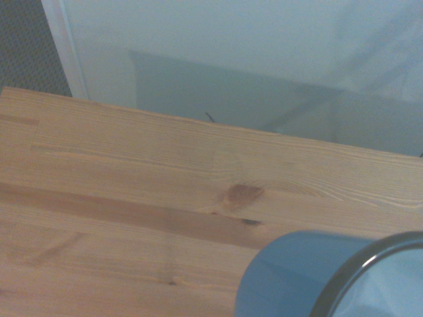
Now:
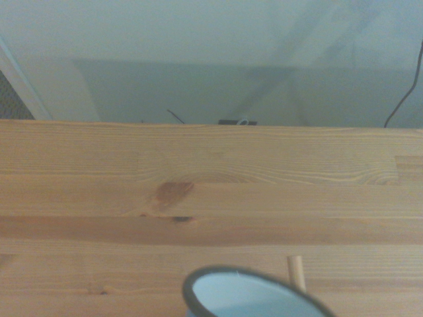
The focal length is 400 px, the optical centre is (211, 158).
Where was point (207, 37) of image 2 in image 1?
[267, 48]
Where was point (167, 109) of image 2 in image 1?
[205, 112]
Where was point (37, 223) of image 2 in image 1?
[113, 206]
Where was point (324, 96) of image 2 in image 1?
[362, 122]
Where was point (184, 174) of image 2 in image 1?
[255, 178]
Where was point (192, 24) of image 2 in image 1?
[257, 34]
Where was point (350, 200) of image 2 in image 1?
[412, 227]
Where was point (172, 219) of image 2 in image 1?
[242, 221]
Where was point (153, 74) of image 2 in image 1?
[202, 76]
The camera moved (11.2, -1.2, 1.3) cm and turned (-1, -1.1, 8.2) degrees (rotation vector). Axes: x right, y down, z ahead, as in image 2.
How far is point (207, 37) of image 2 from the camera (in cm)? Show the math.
In image 1: (267, 48)
Lens distortion: small
With the camera's turn undone = (267, 48) rotated by (1, 1.1, -8.2) degrees = (258, 33)
Parallax in x = 258 - 207 = 51 px
Pixels from centre = 258 - 211 = 47 px
Depth = (focal length × move right - pixels from centre × move ahead) / parallax = (400 × 11.2 - 47 × 1.3) / 51 = (4480 - 61.1) / 51 = 4418.9 / 51 = 86.6 cm
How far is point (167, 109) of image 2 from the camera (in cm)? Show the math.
In image 1: (205, 112)
Lens distortion: small
With the camera's turn undone = (205, 112) rotated by (1, 1.1, -8.2) degrees = (206, 106)
Parallax in x = 206 - 167 = 39 px
Pixels from centre = 206 - 211 = -5 px
Depth = (focal length × move right - pixels from centre × move ahead) / parallax = (400 × 11.2 - (-5) × 1.3) / 39 = (4480 - (-6.5)) / 39 = 4486.5 / 39 = 115.0 cm
